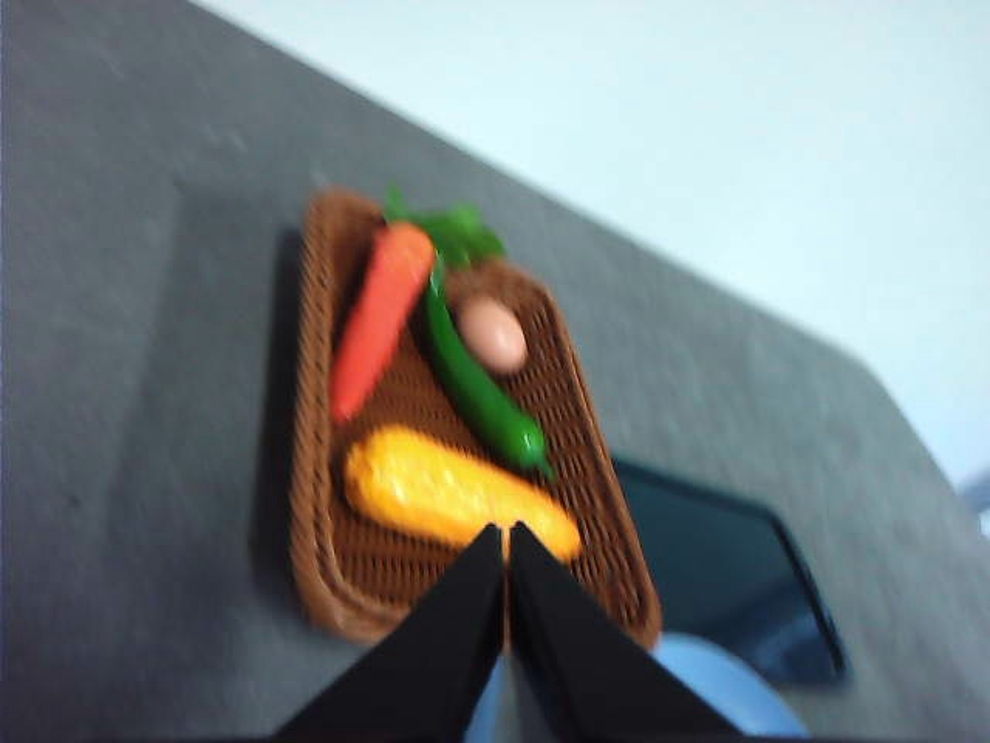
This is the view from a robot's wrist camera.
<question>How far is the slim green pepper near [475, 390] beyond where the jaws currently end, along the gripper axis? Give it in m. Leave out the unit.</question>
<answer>0.304</answer>
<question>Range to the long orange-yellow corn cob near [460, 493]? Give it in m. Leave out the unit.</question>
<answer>0.349</answer>
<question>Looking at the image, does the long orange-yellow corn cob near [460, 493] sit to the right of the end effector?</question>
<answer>nope</answer>
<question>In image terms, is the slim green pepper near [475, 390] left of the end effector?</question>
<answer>yep</answer>
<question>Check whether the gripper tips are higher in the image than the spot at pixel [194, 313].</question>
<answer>nope</answer>
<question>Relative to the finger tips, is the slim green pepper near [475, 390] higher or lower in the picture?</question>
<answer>higher</answer>
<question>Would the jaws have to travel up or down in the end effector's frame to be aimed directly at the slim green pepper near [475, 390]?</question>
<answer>down</answer>
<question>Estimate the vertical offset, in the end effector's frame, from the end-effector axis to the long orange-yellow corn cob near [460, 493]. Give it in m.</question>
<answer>down by 0.108</answer>
